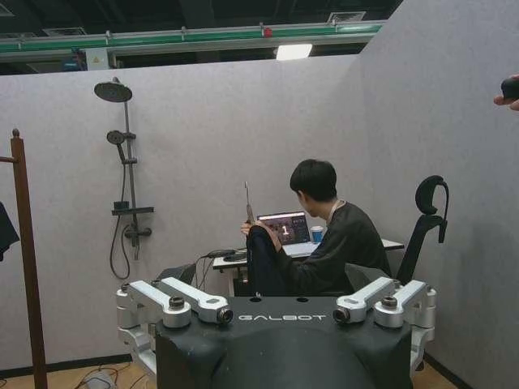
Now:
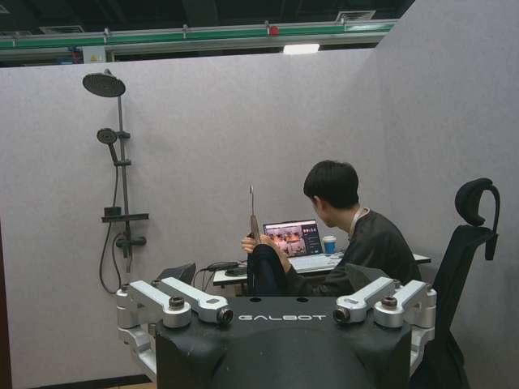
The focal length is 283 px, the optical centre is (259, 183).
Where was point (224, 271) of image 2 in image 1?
[222, 258]
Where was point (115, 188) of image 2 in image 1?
[123, 184]
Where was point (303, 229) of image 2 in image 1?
[293, 220]
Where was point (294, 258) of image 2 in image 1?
[285, 245]
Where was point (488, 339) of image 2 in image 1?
[447, 310]
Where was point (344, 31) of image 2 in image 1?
[335, 32]
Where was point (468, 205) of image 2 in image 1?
[423, 198]
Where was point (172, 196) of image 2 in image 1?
[174, 191]
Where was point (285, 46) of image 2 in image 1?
[279, 47]
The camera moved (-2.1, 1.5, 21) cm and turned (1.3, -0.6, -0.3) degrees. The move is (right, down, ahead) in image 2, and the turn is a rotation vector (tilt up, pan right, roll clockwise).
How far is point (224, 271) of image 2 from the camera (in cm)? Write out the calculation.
Same point in image 1: (222, 258)
Lens distortion: small
Without the rotation = (222, 258) rotated by (-1.3, 0.6, 0.3) degrees = (224, 265)
Shift in y = 265 - 271 = -6 px, too small to triangulate
Depth by eye ≈ 168.3 cm
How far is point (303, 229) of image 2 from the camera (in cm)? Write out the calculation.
Same point in image 1: (293, 220)
Lens distortion: small
Without the rotation = (293, 220) rotated by (-1.3, 0.6, 0.3) degrees = (296, 227)
Shift in x = 296 - 303 = -7 px, too small to triangulate
Depth by eye ≈ 185.3 cm
